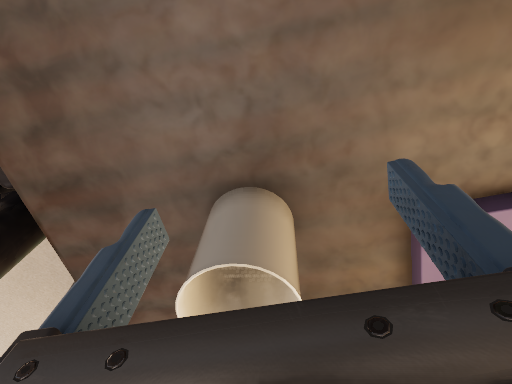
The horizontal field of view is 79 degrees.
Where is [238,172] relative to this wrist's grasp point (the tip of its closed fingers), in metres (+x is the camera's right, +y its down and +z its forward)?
(-0.025, -0.026, 0.184)

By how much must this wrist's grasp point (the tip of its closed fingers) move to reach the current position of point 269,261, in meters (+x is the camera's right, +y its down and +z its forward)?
(0.004, 0.048, 0.089)

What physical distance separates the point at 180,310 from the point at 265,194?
0.465 feet

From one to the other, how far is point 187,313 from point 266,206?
122 mm

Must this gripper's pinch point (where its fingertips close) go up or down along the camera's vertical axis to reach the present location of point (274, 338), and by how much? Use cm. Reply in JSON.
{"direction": "down", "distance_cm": 2.1}

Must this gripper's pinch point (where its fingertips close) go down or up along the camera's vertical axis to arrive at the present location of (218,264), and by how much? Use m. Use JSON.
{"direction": "down", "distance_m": 0.048}

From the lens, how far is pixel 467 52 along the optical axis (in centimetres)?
27.2

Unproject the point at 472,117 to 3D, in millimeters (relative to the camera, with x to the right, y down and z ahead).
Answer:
(205, -71, 297)

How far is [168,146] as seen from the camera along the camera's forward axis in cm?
32.8

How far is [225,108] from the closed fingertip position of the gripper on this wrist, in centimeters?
18.0

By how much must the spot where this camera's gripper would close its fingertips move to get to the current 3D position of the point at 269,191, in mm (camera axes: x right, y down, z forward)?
(8, -6, 192)

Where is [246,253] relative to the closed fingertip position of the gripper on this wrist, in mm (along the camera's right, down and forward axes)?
(-14, 42, 89)

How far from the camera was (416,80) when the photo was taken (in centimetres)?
28.5

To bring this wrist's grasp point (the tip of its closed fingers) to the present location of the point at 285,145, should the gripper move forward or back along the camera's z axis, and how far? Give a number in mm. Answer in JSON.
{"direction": "forward", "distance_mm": 168}

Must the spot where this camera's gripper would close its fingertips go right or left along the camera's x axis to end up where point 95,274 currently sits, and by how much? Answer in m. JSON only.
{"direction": "left", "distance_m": 0.065}

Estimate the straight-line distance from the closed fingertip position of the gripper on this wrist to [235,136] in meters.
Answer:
0.179

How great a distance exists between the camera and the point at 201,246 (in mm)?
277

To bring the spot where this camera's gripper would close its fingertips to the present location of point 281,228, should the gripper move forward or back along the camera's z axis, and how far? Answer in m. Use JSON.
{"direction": "forward", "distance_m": 0.142}

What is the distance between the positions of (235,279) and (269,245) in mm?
111

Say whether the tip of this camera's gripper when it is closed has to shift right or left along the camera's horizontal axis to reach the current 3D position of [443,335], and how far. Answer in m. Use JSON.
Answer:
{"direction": "right", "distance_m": 0.024}
